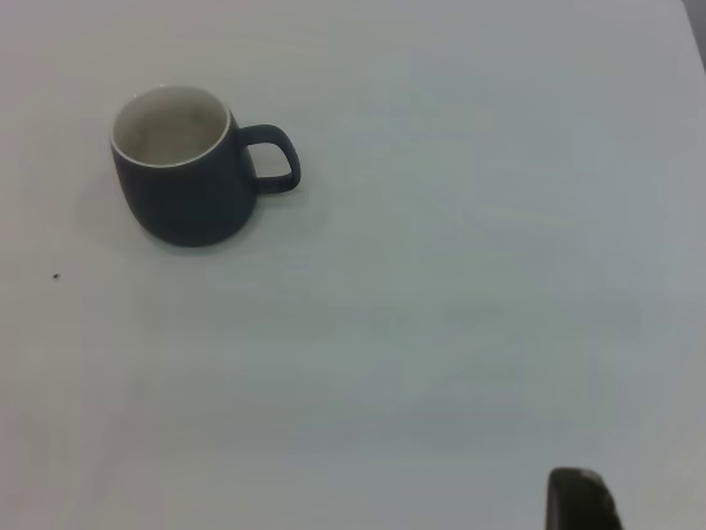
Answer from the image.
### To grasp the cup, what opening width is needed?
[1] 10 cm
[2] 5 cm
[1]

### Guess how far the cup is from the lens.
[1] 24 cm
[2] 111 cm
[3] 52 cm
[3]

